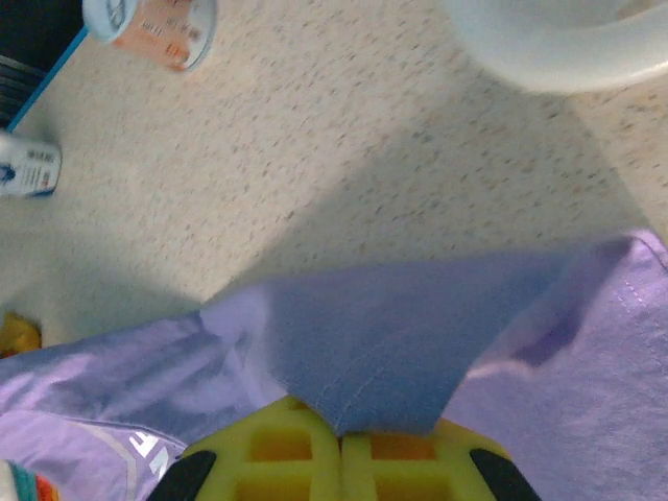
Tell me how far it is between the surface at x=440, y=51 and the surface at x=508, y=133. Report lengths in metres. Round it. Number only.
0.06
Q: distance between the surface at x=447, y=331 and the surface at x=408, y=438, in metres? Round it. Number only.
0.14
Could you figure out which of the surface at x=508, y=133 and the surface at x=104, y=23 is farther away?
surface at x=104, y=23
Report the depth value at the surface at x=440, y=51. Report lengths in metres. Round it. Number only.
0.21
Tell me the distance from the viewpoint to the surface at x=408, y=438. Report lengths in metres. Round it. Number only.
0.07
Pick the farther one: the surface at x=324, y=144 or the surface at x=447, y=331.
surface at x=324, y=144
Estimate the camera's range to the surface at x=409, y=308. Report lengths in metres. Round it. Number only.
0.22
